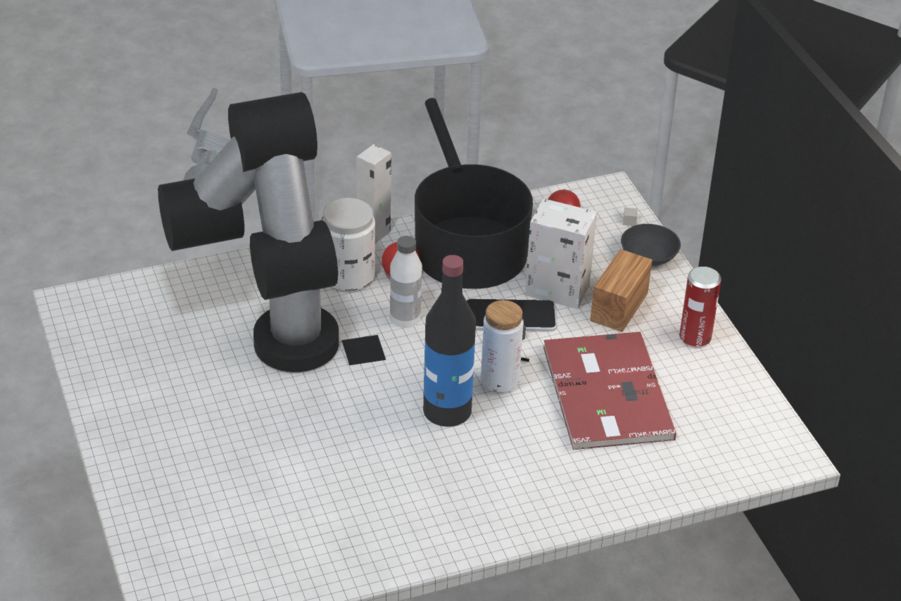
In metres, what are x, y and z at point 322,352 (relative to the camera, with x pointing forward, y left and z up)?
(2.951, 0.203, -0.083)

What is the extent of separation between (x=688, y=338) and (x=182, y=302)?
835 millimetres

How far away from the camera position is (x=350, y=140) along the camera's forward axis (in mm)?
4584

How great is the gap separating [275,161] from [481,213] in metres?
0.548

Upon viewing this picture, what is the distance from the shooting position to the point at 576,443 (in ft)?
9.310

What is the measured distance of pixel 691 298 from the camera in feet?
9.743

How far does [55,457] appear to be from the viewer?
12.265 ft

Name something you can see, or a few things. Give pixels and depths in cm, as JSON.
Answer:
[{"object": "jar", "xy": [352, 241], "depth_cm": 303.8}, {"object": "block", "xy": [630, 217], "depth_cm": 325.6}]

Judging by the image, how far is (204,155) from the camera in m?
2.980

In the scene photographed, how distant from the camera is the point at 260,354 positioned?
2.968m

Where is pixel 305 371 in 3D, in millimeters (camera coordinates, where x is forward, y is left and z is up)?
(2957, 231, -113)

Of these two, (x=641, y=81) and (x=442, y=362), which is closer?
(x=442, y=362)

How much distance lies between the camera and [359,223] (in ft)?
9.948

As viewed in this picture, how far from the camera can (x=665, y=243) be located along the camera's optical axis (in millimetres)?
3217

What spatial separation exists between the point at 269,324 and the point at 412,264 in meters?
0.249

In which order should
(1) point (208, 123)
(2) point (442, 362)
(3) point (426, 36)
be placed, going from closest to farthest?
1. (2) point (442, 362)
2. (3) point (426, 36)
3. (1) point (208, 123)

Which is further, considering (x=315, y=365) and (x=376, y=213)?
(x=376, y=213)

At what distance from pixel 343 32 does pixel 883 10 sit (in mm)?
1757
